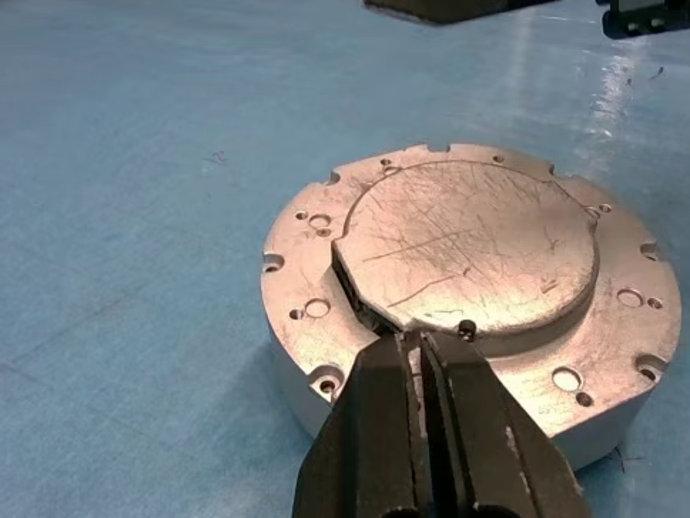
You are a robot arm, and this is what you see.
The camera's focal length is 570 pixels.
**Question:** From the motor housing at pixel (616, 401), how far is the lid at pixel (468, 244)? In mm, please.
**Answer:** 44 mm

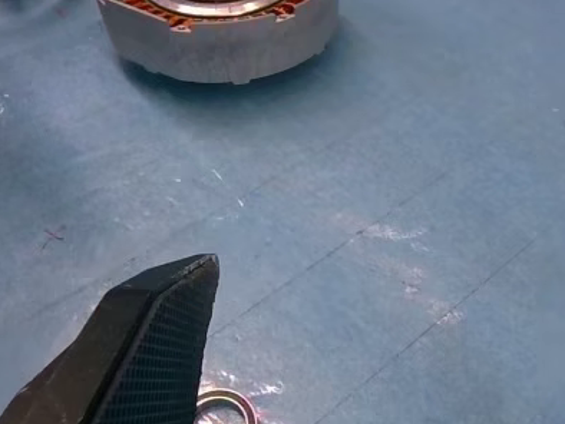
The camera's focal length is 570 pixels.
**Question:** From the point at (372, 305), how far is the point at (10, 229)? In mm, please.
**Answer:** 117 mm

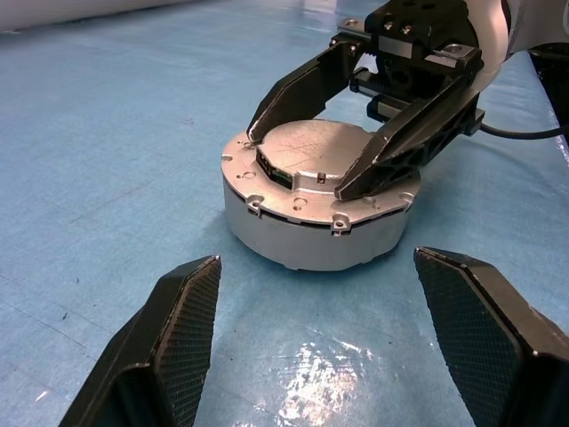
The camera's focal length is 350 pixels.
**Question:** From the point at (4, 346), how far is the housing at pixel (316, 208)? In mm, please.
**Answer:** 118 mm

